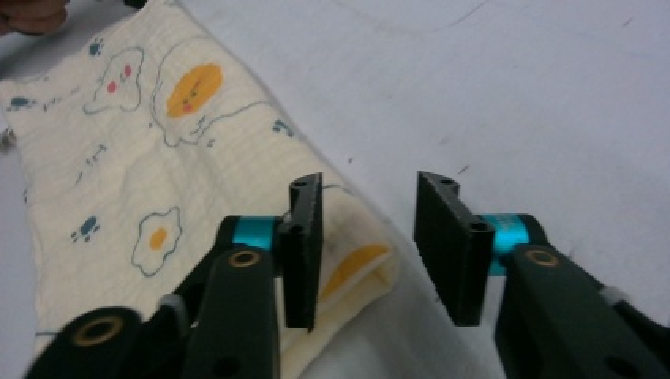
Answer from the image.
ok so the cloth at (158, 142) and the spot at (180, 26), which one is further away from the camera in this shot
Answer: spot at (180, 26)
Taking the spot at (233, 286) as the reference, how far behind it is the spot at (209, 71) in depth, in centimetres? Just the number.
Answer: 12.4
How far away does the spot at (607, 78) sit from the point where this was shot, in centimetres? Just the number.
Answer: 12.3
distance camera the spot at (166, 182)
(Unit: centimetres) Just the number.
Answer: 16.7
